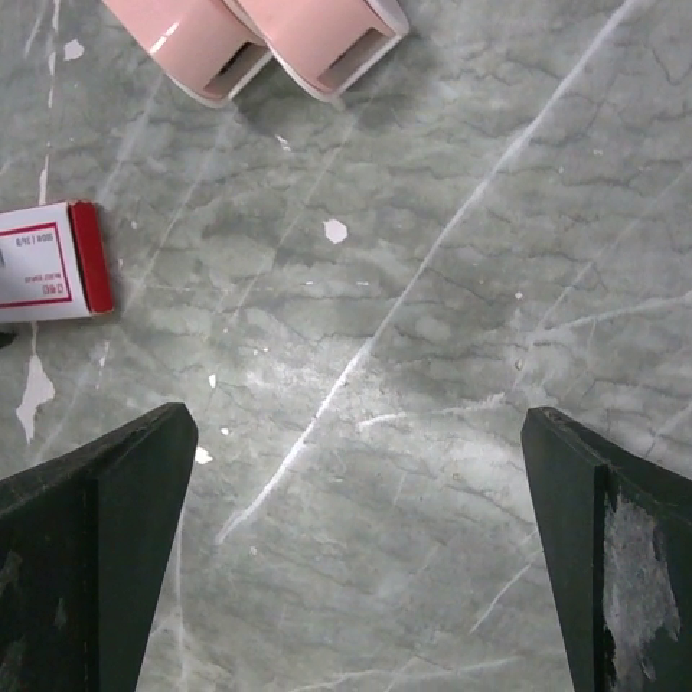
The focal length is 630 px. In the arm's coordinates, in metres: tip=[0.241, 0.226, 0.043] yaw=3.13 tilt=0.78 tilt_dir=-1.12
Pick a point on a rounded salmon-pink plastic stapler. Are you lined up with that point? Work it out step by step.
Rounded salmon-pink plastic stapler: pixel (192, 35)
Going straight down, the gripper lands at: (411, 387)
Error right in the picture ≈ -0.045 m
Error up in the picture ≈ 0.091 m
Picture right, in the arm's axes = (cos(yaw), sin(yaw)) = (cos(3.13), sin(3.13)) = (-1.000, 0.012)
Picture up, in the arm's axes = (-sin(yaw), cos(yaw)) = (-0.012, -1.000)
Move = error right * picture right + error up * picture up = -0.045 * (-1.000, 0.012) + 0.091 * (-0.012, -1.000) = (0.044, -0.092) m
New position = tip + move = (0.241, 0.226) + (0.044, -0.092) = (0.285, 0.134) m
Distance to move = sqrt(0.044^2 + (-0.092)^2) = 0.102 m
Lined up (within 0.02 m)? 0.102 >= 0.02, so no
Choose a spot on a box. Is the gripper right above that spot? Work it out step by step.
Box: pixel (26, 258)
Going straight down, the gripper lands at: (411, 387)
Error right in the picture ≈ -0.138 m
Error up in the picture ≈ 0.035 m
Picture right, in the arm's axes = (cos(yaw), sin(yaw)) = (cos(3.13), sin(3.13)) = (-1.000, 0.012)
Picture up, in the arm's axes = (-sin(yaw), cos(yaw)) = (-0.012, -1.000)
Move = error right * picture right + error up * picture up = -0.138 * (-1.000, 0.012) + 0.035 * (-0.012, -1.000) = (0.138, -0.037) m
New position = tip + move = (0.241, 0.226) + (0.138, -0.037) = (0.379, 0.189) m
Distance to move = sqrt(0.138^2 + (-0.037)^2) = 0.143 m
Lined up (within 0.02 m)? 0.143 >= 0.02, so no
